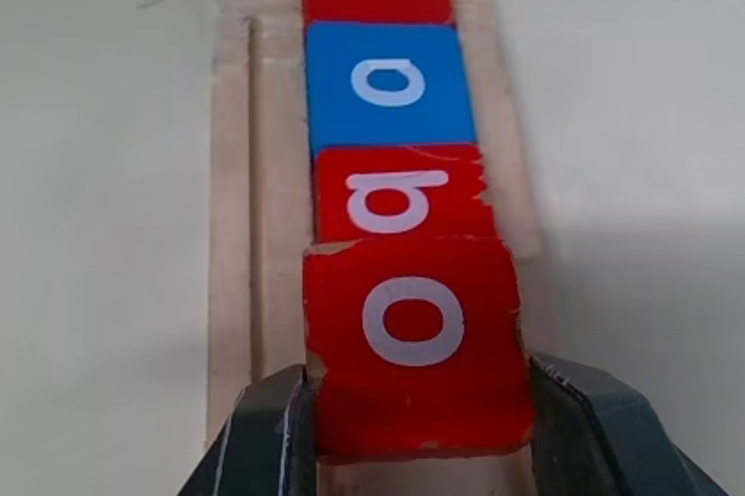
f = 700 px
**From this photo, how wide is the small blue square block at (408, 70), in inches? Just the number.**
1.2

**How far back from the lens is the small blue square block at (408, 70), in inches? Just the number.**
5.5

